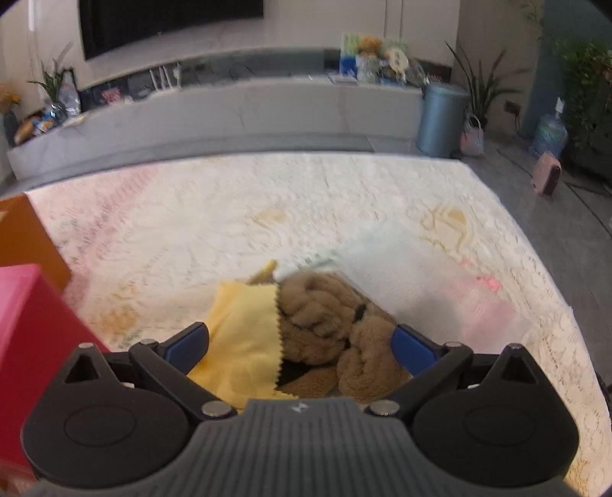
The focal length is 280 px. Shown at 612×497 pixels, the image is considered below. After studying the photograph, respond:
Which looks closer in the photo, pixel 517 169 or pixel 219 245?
pixel 219 245

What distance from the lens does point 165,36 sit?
1141 mm

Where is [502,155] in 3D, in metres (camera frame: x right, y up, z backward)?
(1.313, 0.670, -1.474)

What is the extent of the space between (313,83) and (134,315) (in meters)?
1.43

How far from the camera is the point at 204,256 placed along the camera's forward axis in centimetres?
26.6

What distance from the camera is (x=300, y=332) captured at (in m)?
0.16

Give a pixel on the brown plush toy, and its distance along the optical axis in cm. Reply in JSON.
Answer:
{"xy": [325, 333], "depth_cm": 15.7}

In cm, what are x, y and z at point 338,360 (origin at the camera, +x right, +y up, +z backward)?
(2.0, -6.0, -15.7)

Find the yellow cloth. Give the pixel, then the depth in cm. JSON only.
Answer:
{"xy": [245, 337], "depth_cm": 14.7}

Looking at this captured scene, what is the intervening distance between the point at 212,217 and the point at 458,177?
1.172ft

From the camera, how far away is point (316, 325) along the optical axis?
160 millimetres

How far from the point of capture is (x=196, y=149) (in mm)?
1374

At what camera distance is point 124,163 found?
4.378 feet

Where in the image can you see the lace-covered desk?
(268,214)

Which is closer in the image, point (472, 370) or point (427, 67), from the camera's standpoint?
point (472, 370)

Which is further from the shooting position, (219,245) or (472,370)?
(219,245)

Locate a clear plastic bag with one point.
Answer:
[402,268]

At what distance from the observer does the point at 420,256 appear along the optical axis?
0.19 metres

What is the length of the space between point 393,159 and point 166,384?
1.423 feet

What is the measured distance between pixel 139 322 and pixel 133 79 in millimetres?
1861

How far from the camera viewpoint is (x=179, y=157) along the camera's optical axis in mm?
1320
